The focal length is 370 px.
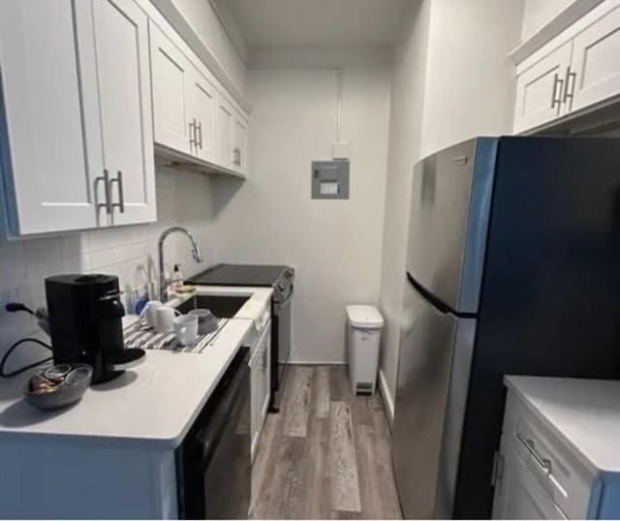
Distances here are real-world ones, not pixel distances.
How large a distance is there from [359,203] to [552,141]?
82.6 inches

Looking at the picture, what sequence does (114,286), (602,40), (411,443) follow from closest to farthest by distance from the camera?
(114,286)
(602,40)
(411,443)

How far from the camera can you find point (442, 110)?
1.98 m

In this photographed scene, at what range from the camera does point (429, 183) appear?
61.2 inches

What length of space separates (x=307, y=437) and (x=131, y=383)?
1.57 meters

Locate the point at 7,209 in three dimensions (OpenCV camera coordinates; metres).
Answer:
(-0.65, -0.11, 0.79)

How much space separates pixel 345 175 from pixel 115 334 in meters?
2.42

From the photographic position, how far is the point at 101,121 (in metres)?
1.08

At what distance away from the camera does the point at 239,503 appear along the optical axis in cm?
145

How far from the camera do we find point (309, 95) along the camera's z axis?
3.06 metres

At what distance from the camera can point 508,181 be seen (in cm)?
113

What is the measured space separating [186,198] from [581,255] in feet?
7.48

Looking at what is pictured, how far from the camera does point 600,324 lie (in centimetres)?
119

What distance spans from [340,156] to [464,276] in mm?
2140

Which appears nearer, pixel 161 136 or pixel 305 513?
pixel 161 136

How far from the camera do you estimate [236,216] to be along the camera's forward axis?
324 centimetres

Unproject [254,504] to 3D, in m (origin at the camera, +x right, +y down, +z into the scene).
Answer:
(-0.28, 1.21, 1.83)

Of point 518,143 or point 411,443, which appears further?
point 411,443

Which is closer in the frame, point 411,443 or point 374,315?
point 411,443

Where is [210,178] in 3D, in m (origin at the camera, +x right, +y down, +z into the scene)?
(-0.85, -0.70, 3.14)

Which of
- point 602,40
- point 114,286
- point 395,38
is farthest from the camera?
point 395,38

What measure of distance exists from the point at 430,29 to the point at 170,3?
4.25 feet

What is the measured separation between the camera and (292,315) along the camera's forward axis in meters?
3.34
